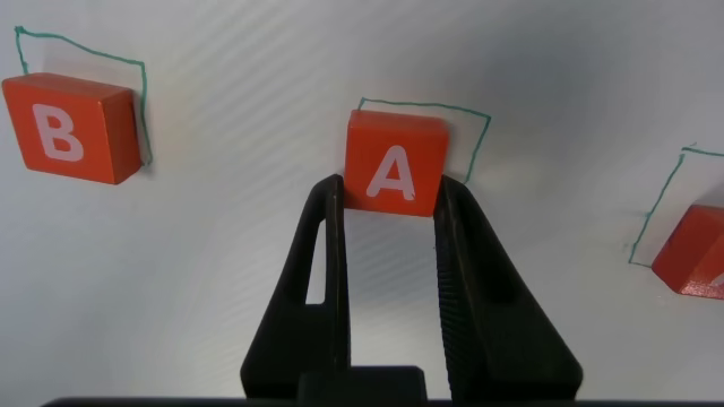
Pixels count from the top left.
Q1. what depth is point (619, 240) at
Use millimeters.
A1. 135 mm, roughly.

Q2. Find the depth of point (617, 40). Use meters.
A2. Roughly 0.10 m.

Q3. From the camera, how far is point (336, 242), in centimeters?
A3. The camera is 10 cm from point (336, 242).

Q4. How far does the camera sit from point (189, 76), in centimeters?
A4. It's roughly 12 cm from the lens.

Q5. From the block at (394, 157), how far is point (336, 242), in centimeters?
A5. My estimate is 3 cm.

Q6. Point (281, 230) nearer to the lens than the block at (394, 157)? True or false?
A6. False

